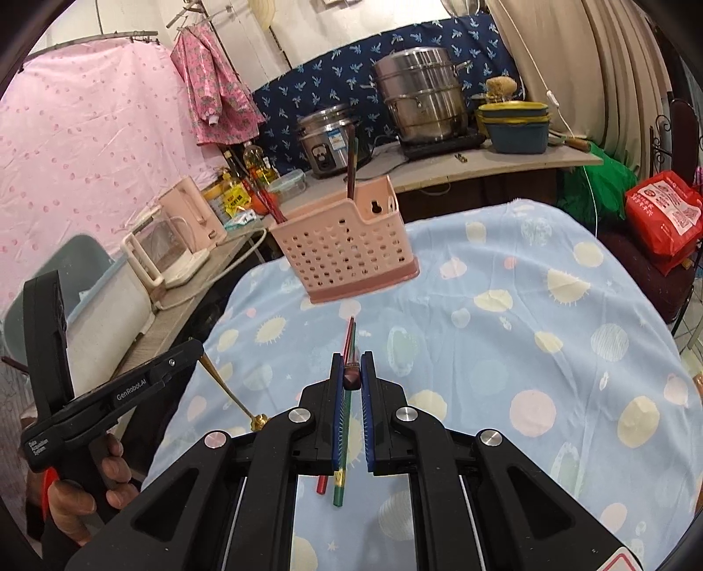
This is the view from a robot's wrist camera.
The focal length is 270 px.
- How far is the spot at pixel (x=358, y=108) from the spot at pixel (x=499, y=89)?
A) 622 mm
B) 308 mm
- A) 622 mm
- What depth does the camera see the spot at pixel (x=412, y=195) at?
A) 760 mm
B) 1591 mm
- A) 760 mm
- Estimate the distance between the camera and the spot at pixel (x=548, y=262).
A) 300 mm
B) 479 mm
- A) 300 mm
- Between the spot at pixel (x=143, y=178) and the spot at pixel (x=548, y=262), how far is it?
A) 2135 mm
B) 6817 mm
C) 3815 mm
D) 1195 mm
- D) 1195 mm
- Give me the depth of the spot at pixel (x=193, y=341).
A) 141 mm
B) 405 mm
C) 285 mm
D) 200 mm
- D) 200 mm
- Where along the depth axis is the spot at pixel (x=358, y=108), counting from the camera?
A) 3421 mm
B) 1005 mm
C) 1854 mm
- B) 1005 mm
